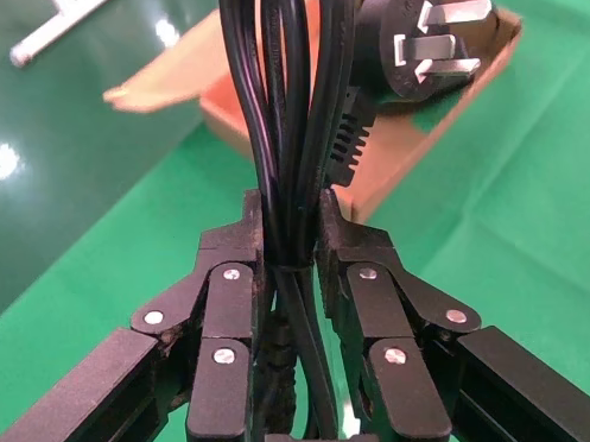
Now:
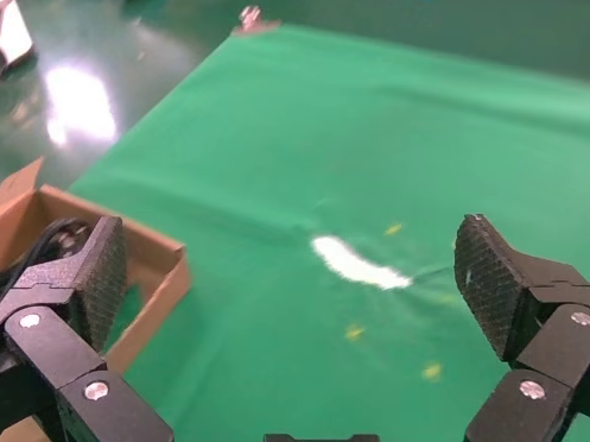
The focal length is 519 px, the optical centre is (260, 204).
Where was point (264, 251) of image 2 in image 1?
[581, 40]
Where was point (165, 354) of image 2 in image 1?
[484, 121]
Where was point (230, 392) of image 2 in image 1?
[550, 161]
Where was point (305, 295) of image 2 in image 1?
out of view
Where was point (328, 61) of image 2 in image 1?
out of view
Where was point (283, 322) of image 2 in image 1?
out of view
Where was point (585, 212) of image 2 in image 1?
out of view
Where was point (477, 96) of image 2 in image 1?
out of view
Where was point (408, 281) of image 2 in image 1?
out of view
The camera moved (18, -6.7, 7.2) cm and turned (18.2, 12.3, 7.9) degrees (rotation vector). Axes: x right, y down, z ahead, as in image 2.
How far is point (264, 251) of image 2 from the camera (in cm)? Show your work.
In image 1: (581, 40)
Lens distortion: small
Without the rotation = (581, 40) rotated by (-18.2, -12.3, -7.9) degrees = (420, 188)
Disparity in x = 420 - 264 = 156 px
Pixels from centre = 420 - 260 = 160 px
Depth = (focal length × move right - pixels from centre × move ahead) / disparity = (519 × 18 - 160 × 7.2) / 156 = (9342 - 1152) / 156 = 8190 / 156 = 52.5 cm
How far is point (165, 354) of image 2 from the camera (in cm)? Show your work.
In image 1: (484, 121)
Lens distortion: small
Without the rotation = (484, 121) rotated by (-18.2, -12.3, -7.9) degrees = (358, 267)
Disparity in x = 358 - 165 = 193 px
Pixels from centre = 358 - 260 = 98 px
Depth = (focal length × move right - pixels from centre × move ahead) / disparity = (519 × 18 - 98 × 7.2) / 193 = (9342 - 705.6) / 193 = 8636.4 / 193 = 44.7 cm
